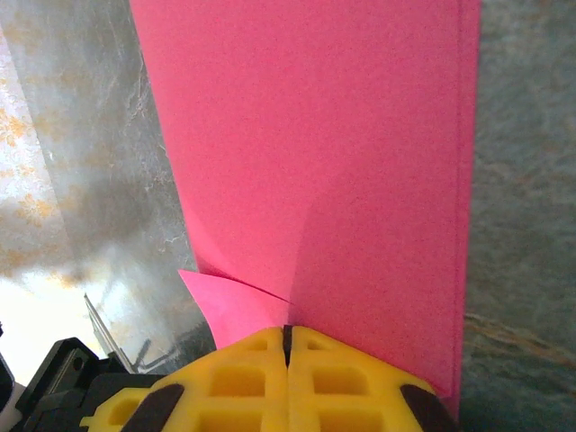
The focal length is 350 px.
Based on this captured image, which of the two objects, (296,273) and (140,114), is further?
(140,114)

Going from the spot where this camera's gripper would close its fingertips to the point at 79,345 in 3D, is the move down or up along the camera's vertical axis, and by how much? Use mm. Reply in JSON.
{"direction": "down", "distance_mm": 32}

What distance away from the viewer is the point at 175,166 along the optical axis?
0.126m

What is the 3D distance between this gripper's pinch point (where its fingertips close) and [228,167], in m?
0.051

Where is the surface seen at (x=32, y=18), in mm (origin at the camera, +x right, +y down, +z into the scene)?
(-211, -158, 284)

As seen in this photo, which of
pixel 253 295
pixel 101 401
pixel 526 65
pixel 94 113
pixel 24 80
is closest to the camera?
pixel 526 65

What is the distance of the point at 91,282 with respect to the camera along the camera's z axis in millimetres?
496

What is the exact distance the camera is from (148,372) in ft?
1.026

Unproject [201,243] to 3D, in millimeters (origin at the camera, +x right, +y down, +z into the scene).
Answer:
(-32, 11, 126)

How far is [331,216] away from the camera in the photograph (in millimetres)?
71

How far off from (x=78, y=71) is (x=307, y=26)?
0.665 ft

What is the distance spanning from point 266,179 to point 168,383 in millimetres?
47

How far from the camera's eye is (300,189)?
76 mm

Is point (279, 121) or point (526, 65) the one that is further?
point (279, 121)

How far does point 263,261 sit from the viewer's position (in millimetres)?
96

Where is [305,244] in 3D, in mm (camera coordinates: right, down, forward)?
(3, 7, 80)

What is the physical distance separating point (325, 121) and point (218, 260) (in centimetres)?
7.0

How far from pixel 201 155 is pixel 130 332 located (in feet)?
0.940

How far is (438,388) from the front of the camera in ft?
0.203

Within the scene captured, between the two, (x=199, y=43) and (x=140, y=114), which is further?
(x=140, y=114)

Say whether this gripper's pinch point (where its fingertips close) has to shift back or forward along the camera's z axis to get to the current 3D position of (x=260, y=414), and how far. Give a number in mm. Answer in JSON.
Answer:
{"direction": "back", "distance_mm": 36}

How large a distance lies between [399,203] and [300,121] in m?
0.026

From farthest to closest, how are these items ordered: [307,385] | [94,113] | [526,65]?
1. [94,113]
2. [307,385]
3. [526,65]

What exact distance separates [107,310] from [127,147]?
1.089ft

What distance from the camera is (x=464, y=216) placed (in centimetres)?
5.0

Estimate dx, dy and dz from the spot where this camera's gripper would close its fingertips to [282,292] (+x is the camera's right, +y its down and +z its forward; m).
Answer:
(-0.003, -0.014, 0.000)

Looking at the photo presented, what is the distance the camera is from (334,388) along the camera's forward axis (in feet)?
0.239
